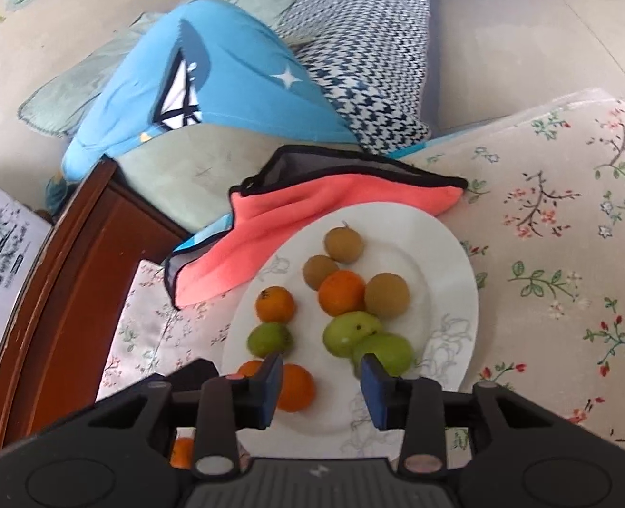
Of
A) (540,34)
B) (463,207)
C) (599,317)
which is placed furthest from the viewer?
(540,34)

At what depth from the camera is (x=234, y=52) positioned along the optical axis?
280 millimetres

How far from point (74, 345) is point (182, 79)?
34.2cm

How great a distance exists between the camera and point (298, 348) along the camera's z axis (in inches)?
9.94

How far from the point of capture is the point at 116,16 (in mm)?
811

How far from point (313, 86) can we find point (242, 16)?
10.2cm

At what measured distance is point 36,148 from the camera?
2.019 feet

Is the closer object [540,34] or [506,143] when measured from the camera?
[506,143]

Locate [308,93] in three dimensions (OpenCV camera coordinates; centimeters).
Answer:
(-0.4, -15.7, 32.3)

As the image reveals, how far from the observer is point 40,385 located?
31.8 cm

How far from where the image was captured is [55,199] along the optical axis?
0.563 meters

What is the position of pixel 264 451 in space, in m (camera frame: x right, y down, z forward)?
(-0.032, 0.130, 0.208)

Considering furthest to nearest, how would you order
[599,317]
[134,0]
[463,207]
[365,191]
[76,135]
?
[134,0]
[76,135]
[365,191]
[463,207]
[599,317]

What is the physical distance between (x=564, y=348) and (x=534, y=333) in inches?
0.79

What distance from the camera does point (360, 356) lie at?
0.190 meters

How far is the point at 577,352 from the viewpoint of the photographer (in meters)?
0.140

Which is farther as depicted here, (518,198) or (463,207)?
(463,207)

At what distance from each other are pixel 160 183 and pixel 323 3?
2.156 ft

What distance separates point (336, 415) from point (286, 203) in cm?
19.3

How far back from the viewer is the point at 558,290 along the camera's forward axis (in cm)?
16.3

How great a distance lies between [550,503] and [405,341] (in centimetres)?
15.5

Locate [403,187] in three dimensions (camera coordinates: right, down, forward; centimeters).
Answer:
(6.7, -5.1, 25.6)
